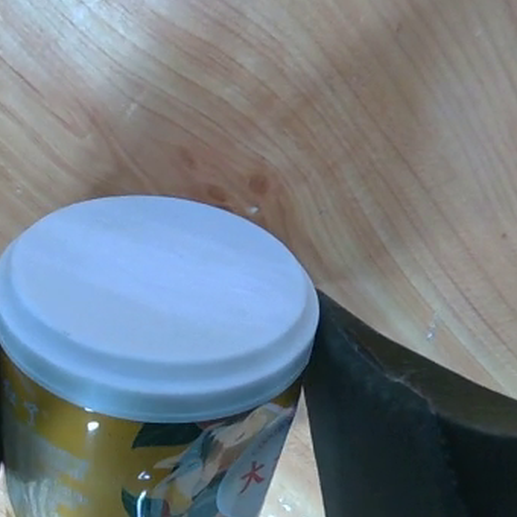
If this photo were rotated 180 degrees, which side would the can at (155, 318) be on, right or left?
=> right
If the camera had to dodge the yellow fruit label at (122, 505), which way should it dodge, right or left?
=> right
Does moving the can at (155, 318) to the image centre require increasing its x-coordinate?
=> yes
